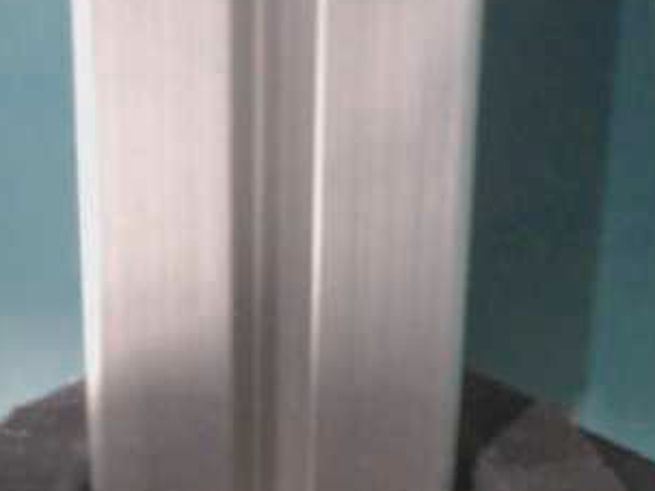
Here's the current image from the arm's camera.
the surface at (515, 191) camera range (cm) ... 16.3
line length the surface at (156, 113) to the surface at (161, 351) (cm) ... 1.9
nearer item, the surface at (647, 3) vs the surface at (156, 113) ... surface at (156, 113)
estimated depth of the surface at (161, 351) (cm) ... 11.2
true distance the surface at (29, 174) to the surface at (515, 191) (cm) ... 5.5
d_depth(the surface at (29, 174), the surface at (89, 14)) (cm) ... 5.2
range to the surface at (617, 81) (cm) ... 15.9
